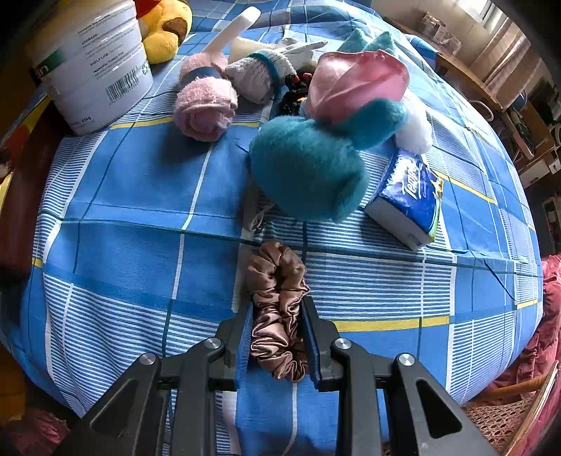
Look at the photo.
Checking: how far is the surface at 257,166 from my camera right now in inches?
About 4.7 in.

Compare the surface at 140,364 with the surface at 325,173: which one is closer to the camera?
The surface at 140,364.

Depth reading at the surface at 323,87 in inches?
About 3.8 in.

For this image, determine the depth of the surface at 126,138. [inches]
About 5.9 in.

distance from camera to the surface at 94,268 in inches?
About 4.5 in.

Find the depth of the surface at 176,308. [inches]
About 4.5 in.

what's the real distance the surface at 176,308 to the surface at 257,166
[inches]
About 3.8 in.

